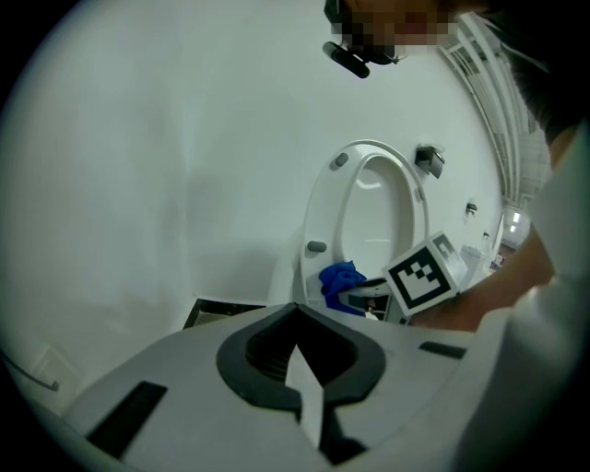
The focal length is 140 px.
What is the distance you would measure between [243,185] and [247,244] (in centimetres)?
23.0

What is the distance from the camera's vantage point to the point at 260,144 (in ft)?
1.45

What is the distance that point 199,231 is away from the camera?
491 mm

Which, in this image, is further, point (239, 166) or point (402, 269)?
point (239, 166)

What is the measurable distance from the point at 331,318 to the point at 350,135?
65.9 centimetres

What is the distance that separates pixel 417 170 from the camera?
59.5 centimetres

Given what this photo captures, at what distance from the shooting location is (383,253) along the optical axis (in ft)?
1.04

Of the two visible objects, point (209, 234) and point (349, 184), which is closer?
point (349, 184)

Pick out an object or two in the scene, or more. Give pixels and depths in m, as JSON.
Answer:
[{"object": "cloth", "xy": [339, 277], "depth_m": 0.236}]

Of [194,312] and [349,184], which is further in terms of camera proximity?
[194,312]

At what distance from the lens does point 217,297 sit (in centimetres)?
57.9

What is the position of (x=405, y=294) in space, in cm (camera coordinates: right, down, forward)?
(11.7, 6.3, 12.0)

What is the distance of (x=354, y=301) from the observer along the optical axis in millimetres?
198

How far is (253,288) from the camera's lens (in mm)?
600

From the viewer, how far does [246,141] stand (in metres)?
0.43

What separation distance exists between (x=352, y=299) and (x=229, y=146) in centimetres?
57.8

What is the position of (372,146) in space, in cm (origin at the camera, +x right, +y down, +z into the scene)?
(18.3, -21.4, 27.3)

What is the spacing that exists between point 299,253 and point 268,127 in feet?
1.54
